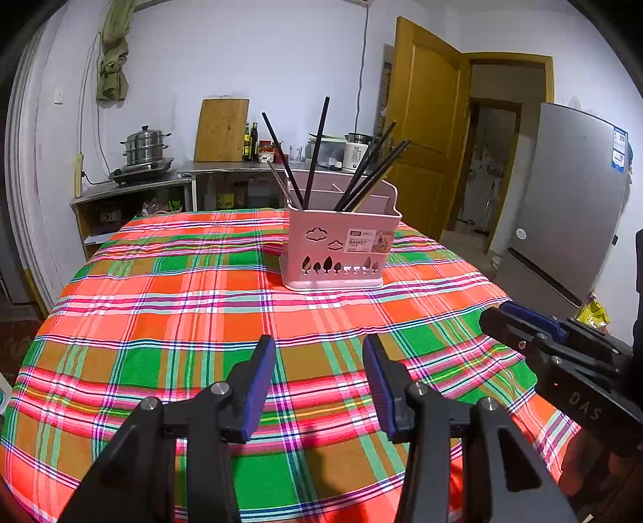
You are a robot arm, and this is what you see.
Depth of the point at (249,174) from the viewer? 1.465 m
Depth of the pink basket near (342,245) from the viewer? 0.304 m
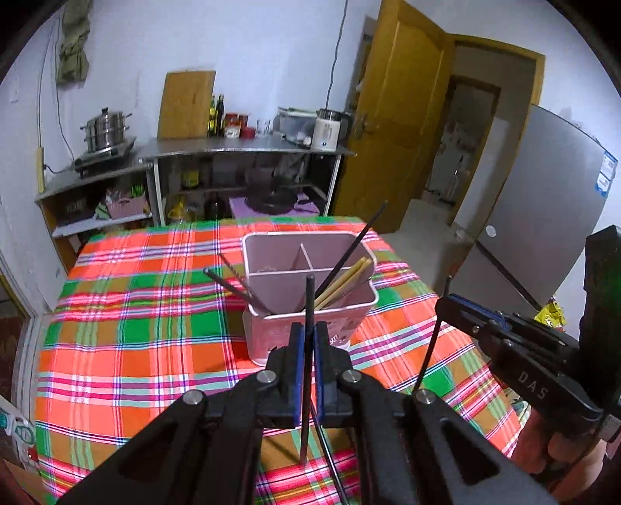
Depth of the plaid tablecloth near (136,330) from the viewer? 0.268 m
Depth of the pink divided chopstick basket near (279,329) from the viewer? 0.242 m
